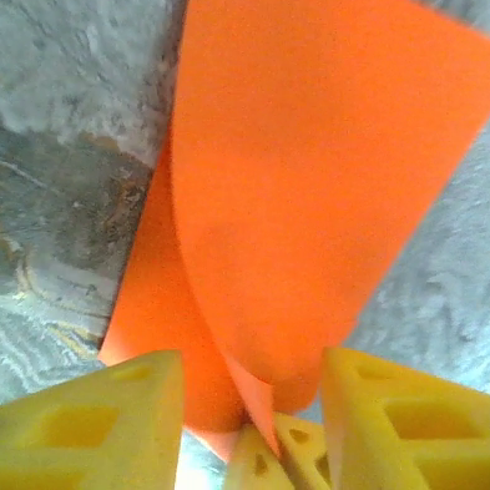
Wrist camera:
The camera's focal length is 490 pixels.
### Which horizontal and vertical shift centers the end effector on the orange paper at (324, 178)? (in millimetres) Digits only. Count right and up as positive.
[20, 18]

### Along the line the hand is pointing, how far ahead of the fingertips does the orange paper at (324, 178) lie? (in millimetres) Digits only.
51

